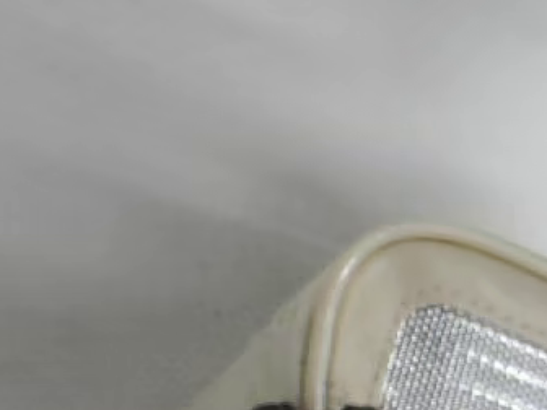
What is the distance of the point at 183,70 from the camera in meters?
0.303

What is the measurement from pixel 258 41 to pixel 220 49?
0.016 meters

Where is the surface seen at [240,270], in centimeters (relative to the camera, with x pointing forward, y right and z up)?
(28.2, -1.2, -2.3)

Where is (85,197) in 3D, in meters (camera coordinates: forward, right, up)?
(0.277, -0.064, 0.002)

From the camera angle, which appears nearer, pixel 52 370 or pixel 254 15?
pixel 52 370

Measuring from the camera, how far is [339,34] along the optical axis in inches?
12.80

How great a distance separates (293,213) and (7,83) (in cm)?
10.9

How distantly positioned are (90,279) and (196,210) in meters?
0.044

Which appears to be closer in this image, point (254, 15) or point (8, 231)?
point (8, 231)

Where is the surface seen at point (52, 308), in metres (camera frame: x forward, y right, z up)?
(0.261, -0.072, -0.034)

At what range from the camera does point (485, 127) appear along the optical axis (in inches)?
12.90

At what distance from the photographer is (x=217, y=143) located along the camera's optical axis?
0.971 feet

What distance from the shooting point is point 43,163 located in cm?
27.7

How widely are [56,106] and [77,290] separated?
67 millimetres

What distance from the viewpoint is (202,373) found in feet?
0.873

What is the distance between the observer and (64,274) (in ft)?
0.872

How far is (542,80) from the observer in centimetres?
34.3

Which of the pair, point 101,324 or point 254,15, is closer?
point 101,324

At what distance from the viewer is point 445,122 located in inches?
12.75

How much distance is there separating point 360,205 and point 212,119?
0.064m

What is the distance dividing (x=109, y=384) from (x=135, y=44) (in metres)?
0.125
